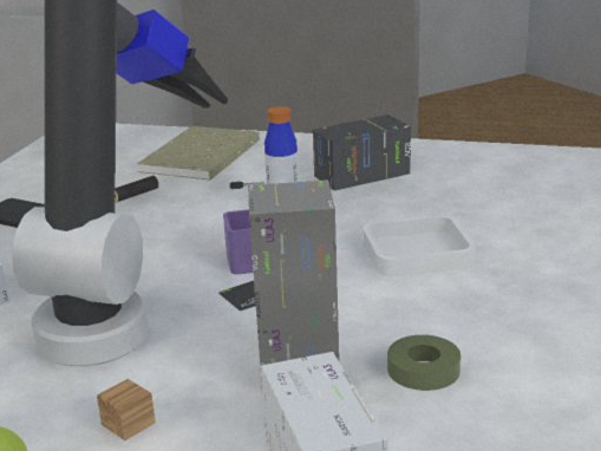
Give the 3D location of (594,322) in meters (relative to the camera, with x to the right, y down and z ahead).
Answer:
(0.306, 0.102, 0.975)

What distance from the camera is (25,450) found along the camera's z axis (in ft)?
2.47

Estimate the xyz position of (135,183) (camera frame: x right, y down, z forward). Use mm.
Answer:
(-240, -61, 1337)

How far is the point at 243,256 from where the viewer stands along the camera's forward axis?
1099 millimetres

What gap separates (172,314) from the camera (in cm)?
102.5

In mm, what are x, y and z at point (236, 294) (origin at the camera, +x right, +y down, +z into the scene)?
(-73, 79, 1060)

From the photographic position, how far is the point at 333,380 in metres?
0.76

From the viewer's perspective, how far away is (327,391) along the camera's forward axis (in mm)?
745

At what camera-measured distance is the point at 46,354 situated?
94.1 centimetres

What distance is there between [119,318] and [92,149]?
0.18 m

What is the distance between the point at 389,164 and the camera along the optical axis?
4.443ft

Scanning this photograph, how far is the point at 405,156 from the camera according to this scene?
1.36 metres

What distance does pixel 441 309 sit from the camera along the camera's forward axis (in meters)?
1.01
